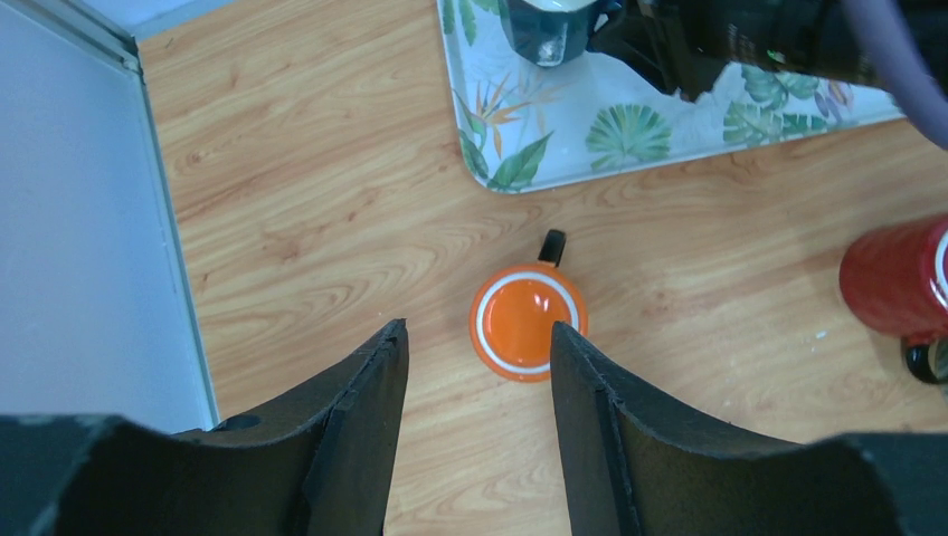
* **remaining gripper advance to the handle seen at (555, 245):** 167 millimeters
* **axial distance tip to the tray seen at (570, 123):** 289 millimeters
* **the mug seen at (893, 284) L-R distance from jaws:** Right 278 millimeters
